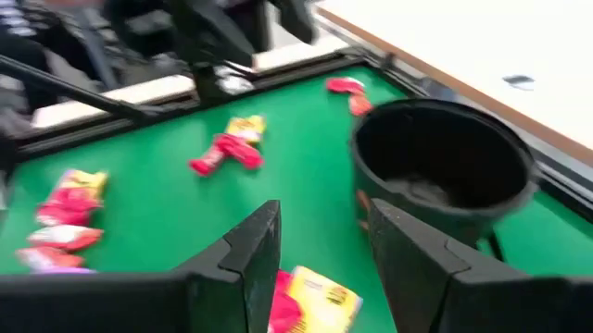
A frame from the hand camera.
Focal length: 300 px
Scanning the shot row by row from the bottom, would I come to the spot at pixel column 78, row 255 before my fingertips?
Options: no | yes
yes
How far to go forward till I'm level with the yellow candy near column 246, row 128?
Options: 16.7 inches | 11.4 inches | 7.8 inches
16.7 inches
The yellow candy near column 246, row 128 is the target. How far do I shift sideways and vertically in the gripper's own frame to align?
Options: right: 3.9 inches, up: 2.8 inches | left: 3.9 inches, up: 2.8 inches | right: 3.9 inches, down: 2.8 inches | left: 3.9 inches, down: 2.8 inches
left: 3.9 inches, down: 2.8 inches
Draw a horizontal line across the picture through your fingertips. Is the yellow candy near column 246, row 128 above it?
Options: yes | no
yes
